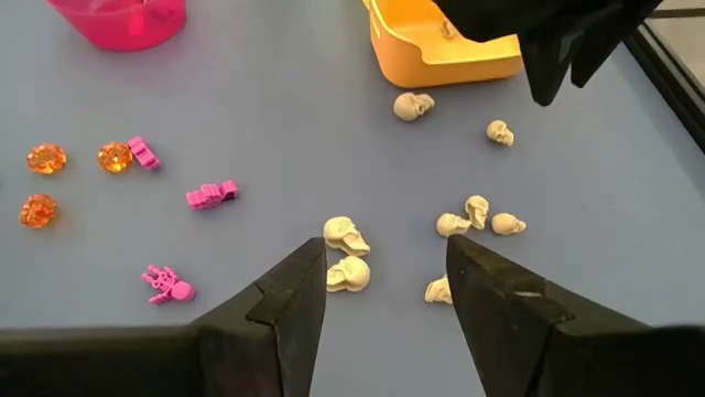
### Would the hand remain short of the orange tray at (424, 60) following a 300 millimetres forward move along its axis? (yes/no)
No.

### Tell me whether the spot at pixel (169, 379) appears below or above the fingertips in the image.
In the image, the spot at pixel (169, 379) is below the fingertips.

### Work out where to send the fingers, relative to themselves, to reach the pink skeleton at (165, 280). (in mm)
Travel 127 millimetres left, 72 millimetres down and 95 millimetres forward.

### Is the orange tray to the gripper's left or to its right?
Right.

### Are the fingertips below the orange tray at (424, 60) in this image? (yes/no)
Yes.

